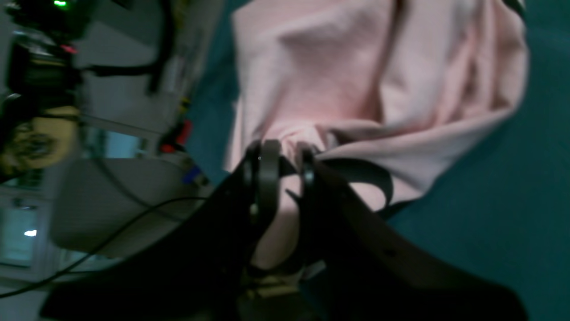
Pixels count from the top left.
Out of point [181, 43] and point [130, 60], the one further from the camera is point [130, 60].
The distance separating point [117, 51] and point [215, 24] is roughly 78.1 centimetres.
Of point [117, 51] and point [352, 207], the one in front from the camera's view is point [352, 207].
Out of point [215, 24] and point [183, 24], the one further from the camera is point [183, 24].
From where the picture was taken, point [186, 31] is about 63.0 centimetres away.
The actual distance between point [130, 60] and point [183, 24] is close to 48.4 centimetres.
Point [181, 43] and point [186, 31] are 3.7 centimetres apart.
